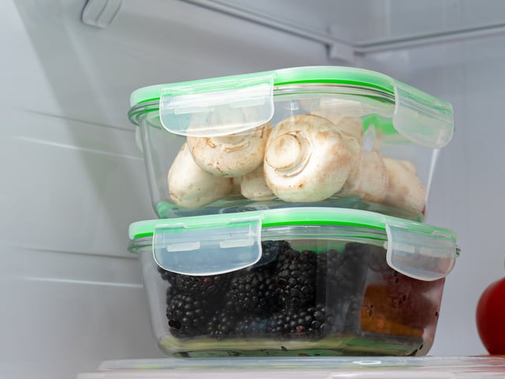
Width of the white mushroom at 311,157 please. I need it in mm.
43 mm
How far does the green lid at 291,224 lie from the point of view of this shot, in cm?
76.7 cm
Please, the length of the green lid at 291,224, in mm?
160 mm
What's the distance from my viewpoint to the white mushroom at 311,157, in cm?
76.3 cm
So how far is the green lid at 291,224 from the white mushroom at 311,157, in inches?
1.3 in
